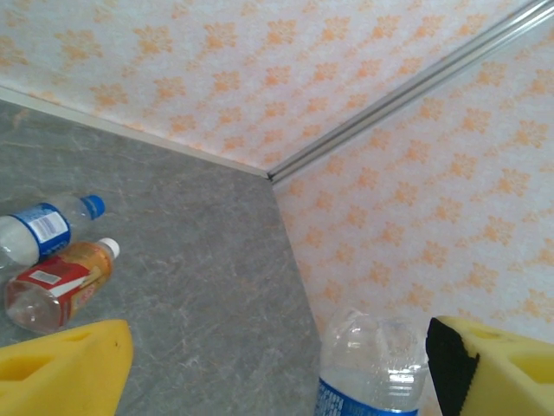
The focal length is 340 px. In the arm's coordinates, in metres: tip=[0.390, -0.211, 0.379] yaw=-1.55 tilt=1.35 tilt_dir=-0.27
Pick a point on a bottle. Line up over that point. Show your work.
Bottle: at (45, 296)
Going straight down, the gripper lands: left of the image
Error right in the image ≈ 0.011 m
Error up in the image ≈ 0.118 m
Image right, in the arm's axes = (cos(yaw), sin(yaw)) = (cos(-1.55), sin(-1.55)) = (0.021, -1.000)
Image up, in the arm's axes = (-sin(yaw), cos(yaw)) = (1.000, 0.021)
Move = error right × image right + error up × image up = 0.011 × (0.021, -1.000) + 0.118 × (1.000, 0.021) = (0.118, -0.009) m
Target = tip + move = (0.390, -0.211) + (0.118, -0.009) = (0.508, -0.220) m
Length of the move = √(0.118² + (-0.009)²) = 0.118 m
Lined up before moving (within 0.02 m)? 0.118 ≥ 0.02, so no
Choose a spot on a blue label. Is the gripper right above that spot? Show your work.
Blue label: at (43, 220)
Going straight down, the gripper lands: left of the image
Error right in the image ≈ -0.022 m (measured in the arm's xy plane; from this camera angle, the point appears right of the landing spot)
Error up in the image ≈ 0.193 m
Image right, in the arm's axes = (cos(yaw), sin(yaw)) = (cos(-1.55), sin(-1.55)) = (0.021, -1.000)
Image up, in the arm's axes = (-sin(yaw), cos(yaw)) = (1.000, 0.021)
Move = error right × image right + error up × image up = -0.022 × (0.021, -1.000) + 0.193 × (1.000, 0.021) = (0.193, 0.026) m
Target = tip + move = (0.390, -0.211) + (0.193, 0.026) = (0.583, -0.185) m
Length of the move = √(0.193² + 0.026²) = 0.195 m
Lined up (within 0.02 m)? 0.195 ≥ 0.02, so no
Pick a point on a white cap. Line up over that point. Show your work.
White cap: at (108, 242)
Going straight down, the gripper lands: left of the image
Error right in the image ≈ 0.057 m
Error up in the image ≈ 0.225 m
Image right, in the arm's axes = (cos(yaw), sin(yaw)) = (cos(-1.55), sin(-1.55)) = (0.021, -1.000)
Image up, in the arm's axes = (-sin(yaw), cos(yaw)) = (1.000, 0.021)
Move = error right × image right + error up × image up = 0.057 × (0.021, -1.000) + 0.225 × (1.000, 0.021) = (0.226, -0.052) m
Target = tip + move = (0.390, -0.211) + (0.226, -0.052) = (0.616, -0.263) m
Length of the move = √(0.226² + (-0.052)²) = 0.232 m
Lined up before moving (within 0.02 m)? 0.232 ≥ 0.02, so no
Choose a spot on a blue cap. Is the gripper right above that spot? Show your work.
Blue cap: at (93, 203)
Going straight down, the gripper lands: left of the image
Error right in the image ≈ 0.017 m
Error up in the image ≈ 0.261 m
Image right, in the arm's axes = (cos(yaw), sin(yaw)) = (cos(-1.55), sin(-1.55)) = (0.021, -1.000)
Image up, in the arm's axes = (-sin(yaw), cos(yaw)) = (1.000, 0.021)
Move = error right × image right + error up × image up = 0.017 × (0.021, -1.000) + 0.261 × (1.000, 0.021) = (0.261, -0.012) m
Target = tip + move = (0.390, -0.211) + (0.261, -0.012) = (0.651, -0.223) m
Length of the move = √(0.261² + (-0.012)²) = 0.261 m
Lined up (within 0.02 m)? 0.261 ≥ 0.02, so no
